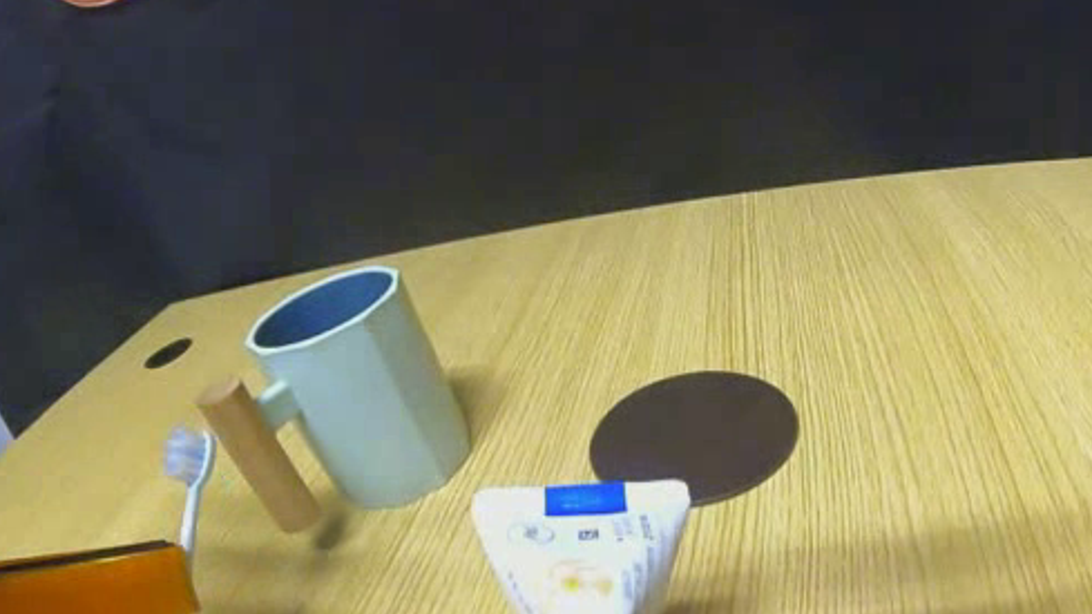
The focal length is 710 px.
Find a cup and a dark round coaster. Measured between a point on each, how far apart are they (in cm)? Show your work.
Cup: pixel (356, 385), depth ≈ 27.0 cm
Dark round coaster: pixel (695, 434), depth ≈ 29.5 cm
Difference across the image ≈ 13.8 cm
Depth difference = 29.5 - 27.0 = 2.5 cm
Total distance = √(difference across the image² + depth difference²) = √(13.8² + 2.5²) = 14.0 cm
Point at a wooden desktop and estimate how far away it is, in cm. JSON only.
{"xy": [1048, 530], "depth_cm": 20.2}
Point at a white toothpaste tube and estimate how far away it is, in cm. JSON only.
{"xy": [583, 563], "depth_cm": 14.3}
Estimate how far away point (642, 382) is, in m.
0.34
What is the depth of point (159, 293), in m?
0.59
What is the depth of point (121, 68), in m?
0.46
